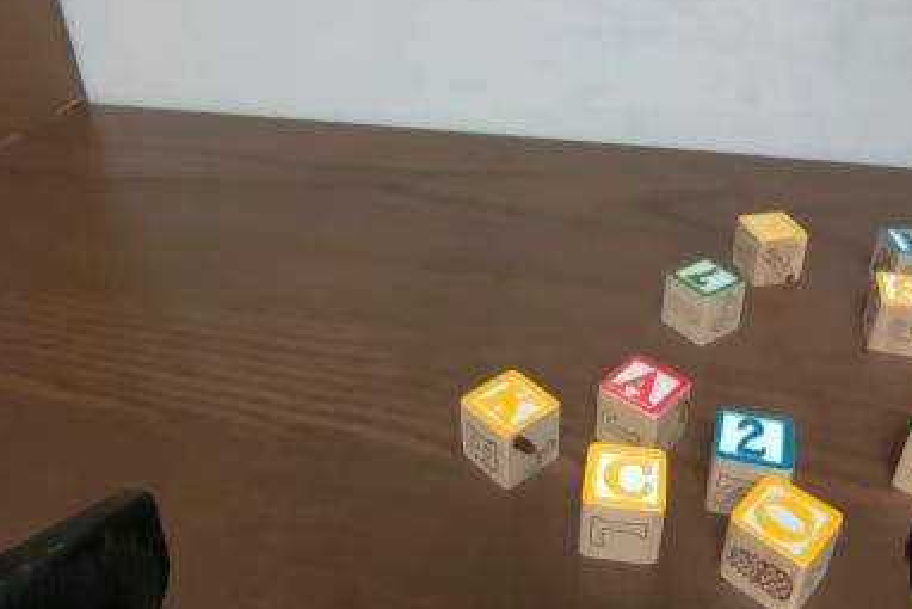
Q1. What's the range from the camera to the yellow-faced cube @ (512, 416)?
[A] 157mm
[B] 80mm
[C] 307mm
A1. [C]

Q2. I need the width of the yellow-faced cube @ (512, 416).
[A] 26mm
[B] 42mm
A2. [B]

